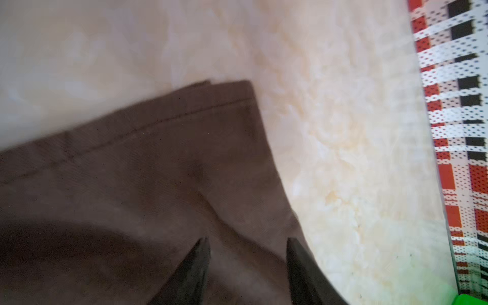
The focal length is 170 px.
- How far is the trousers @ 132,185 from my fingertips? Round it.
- 3 in.
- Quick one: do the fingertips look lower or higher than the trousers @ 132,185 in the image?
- Lower.
